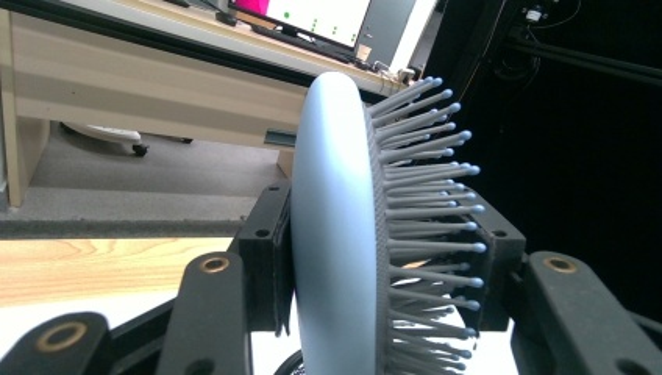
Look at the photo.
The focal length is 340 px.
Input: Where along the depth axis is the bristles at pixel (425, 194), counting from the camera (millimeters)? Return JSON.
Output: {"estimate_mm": 94}
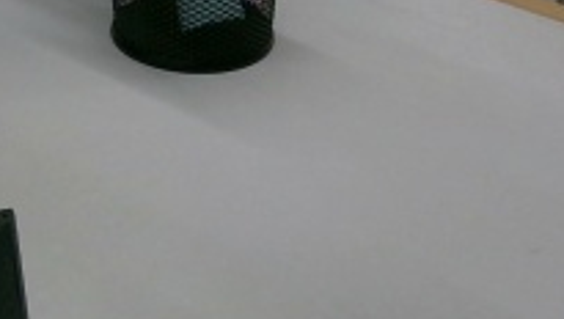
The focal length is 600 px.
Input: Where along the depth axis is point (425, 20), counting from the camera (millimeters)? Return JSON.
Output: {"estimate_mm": 365}
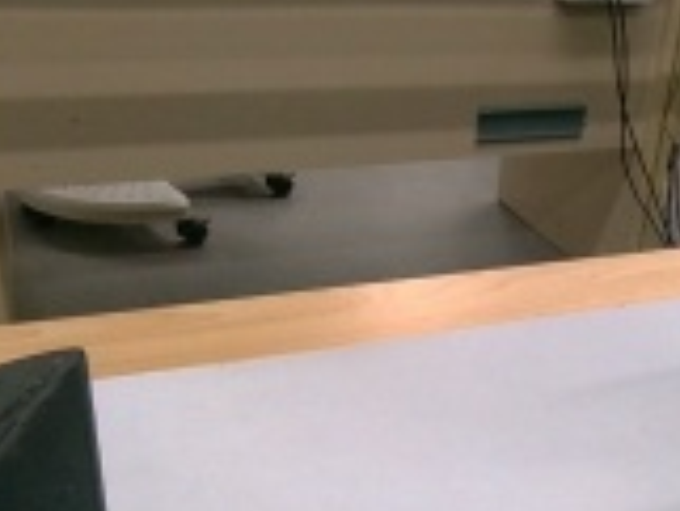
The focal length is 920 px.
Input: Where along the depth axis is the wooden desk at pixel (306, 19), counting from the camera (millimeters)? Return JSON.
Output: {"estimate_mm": 1410}
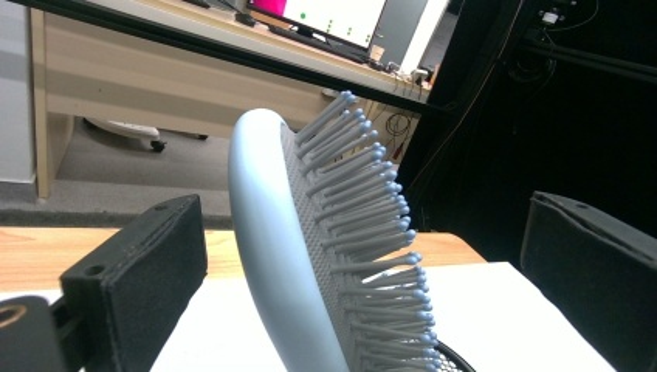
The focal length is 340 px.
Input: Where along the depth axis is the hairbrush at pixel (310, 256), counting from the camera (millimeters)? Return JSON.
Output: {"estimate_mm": 68}
